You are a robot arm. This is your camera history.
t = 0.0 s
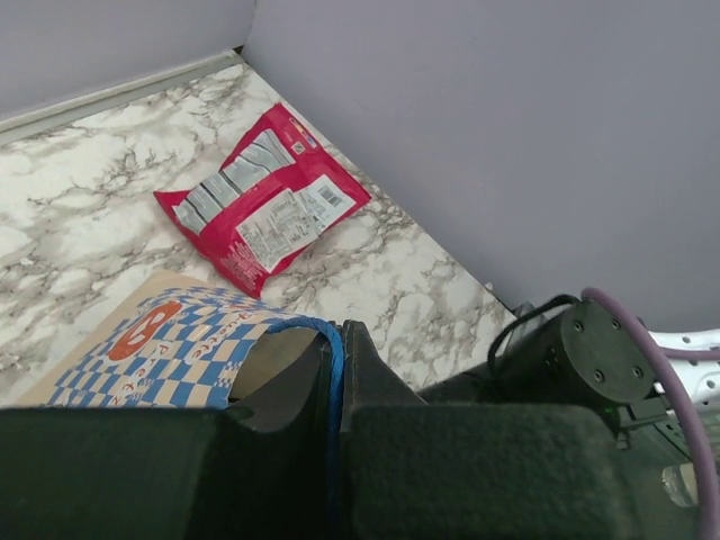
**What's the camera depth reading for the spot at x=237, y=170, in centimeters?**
56.9

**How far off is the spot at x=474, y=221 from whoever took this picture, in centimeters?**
81.0

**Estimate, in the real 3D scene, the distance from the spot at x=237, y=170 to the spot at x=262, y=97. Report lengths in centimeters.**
28.8

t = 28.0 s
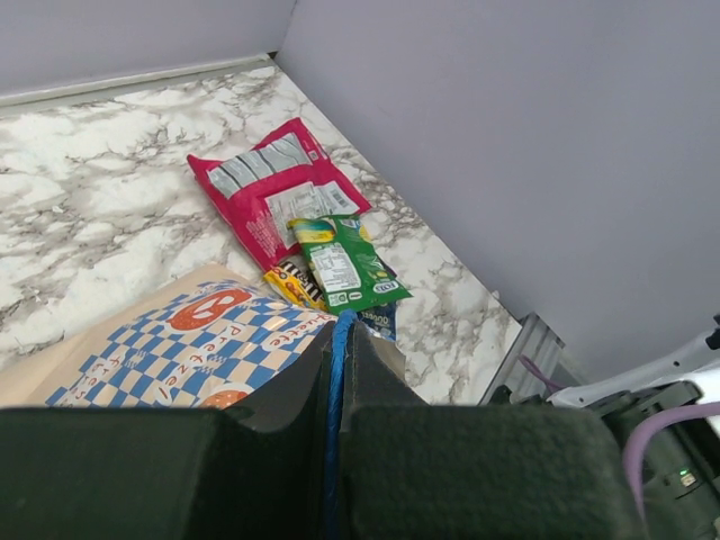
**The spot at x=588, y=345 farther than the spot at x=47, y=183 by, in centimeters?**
29.8

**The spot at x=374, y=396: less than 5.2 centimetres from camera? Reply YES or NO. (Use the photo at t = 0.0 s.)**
NO.

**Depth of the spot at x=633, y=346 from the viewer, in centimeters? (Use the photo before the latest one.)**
23.9

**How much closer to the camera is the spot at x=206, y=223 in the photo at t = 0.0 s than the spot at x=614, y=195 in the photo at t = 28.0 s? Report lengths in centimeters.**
13.2

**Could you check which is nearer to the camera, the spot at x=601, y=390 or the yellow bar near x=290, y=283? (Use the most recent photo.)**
spot at x=601, y=390

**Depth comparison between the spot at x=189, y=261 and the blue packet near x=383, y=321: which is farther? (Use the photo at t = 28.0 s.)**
blue packet near x=383, y=321

